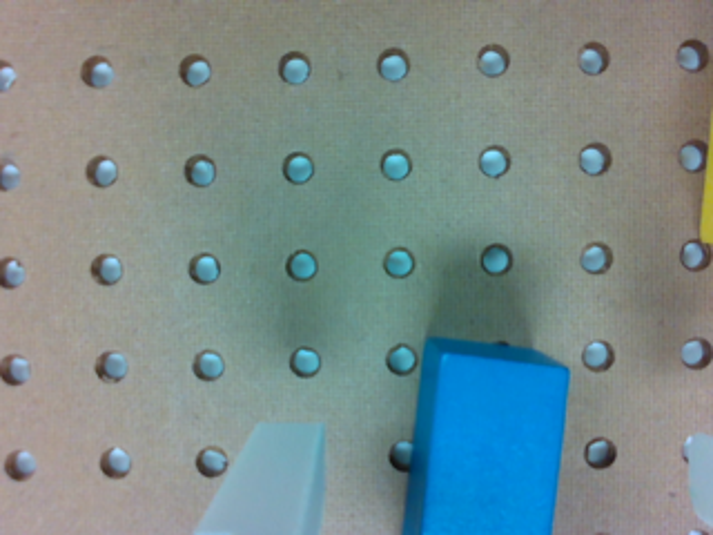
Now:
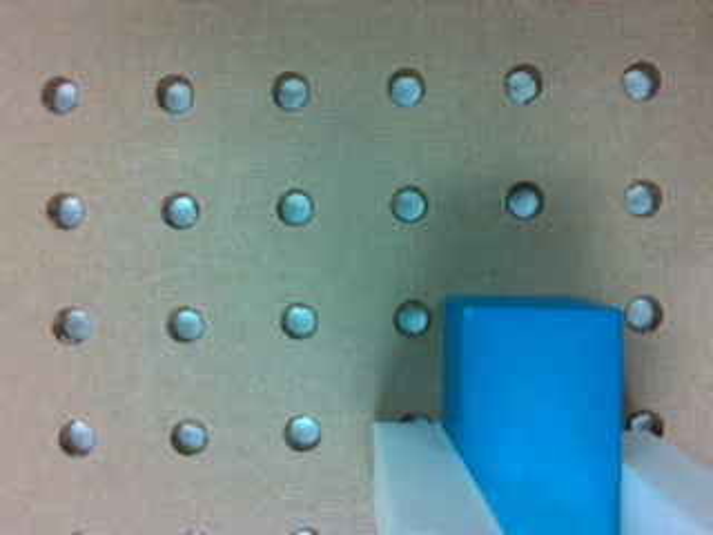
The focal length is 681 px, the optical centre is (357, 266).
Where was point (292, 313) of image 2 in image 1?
[300, 355]
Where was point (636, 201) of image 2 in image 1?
[591, 260]
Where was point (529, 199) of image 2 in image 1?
[500, 258]
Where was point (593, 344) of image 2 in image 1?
[547, 390]
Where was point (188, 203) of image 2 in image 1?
[211, 262]
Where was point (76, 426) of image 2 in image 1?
[115, 453]
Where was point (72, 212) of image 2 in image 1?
[112, 270]
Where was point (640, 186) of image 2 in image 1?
[595, 246]
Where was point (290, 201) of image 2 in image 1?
[298, 259]
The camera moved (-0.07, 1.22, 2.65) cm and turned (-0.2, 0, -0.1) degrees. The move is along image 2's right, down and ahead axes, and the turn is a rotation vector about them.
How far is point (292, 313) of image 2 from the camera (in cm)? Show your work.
Same point in image 1: (300, 355)
Lens distortion: small
With the camera's turn undone = (300, 355) rotated by (0.2, 0, 0.1) degrees = (300, 352)
Shift in y = 352 - 313 = 39 px
Pixels from centre = 352 - 266 = 86 px
Depth = (focal length * move down - pixels from centre * move ahead) / shift = (681 * 1.22 - 86 * 2.65) / 39 = (830.82 - 227.9) / 39 = 602.92 / 39 = 15.5 cm
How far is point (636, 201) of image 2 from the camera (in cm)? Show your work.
Same point in image 1: (591, 260)
Lens distortion: small
With the camera's turn undone = (591, 260) rotated by (0.2, 0, 0.1) degrees = (591, 258)
Shift in y = 258 - 201 = 57 px
Pixels from centre = 258 - 266 = -8 px
Depth = (focal length * move down - pixels from centre * move ahead) / shift = (681 * 1.22 - (-8) * 2.65) / 57 = (830.82 - (-21.2)) / 57 = 852.02 / 57 = 14.9 cm
